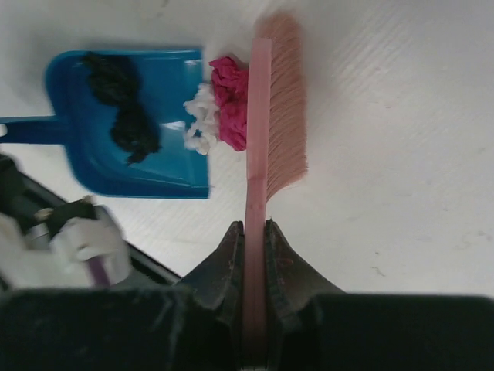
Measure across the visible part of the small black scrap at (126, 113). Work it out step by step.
True size: about 8.3 cm
Edge pixels: (102, 56), (145, 156)
Size in the image = sqrt((145 - 102)^2 + (156 - 56)^2) = 109 px
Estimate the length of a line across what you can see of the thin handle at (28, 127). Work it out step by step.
True size: about 2.0 cm
Edge pixels: (28, 117), (28, 143)
Size in the image = 143 - 117 = 26 px
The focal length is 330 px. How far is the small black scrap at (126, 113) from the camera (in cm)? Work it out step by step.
Depth = focal length * true size / size in the image = 330 * 8.3 / 109 = 25.1 cm
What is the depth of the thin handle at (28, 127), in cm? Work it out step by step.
Depth = focal length * true size / size in the image = 330 * 2.0 / 26 = 25.4 cm
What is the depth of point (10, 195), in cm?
16.5
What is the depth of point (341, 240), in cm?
30.7
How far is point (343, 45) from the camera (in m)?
0.216
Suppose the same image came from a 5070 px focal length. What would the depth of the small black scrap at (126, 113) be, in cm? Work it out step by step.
Depth = focal length * true size / size in the image = 5070 * 8.3 / 109 = 386.1 cm
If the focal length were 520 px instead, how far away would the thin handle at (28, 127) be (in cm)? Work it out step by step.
Depth = focal length * true size / size in the image = 520 * 2.0 / 26 = 40.0 cm
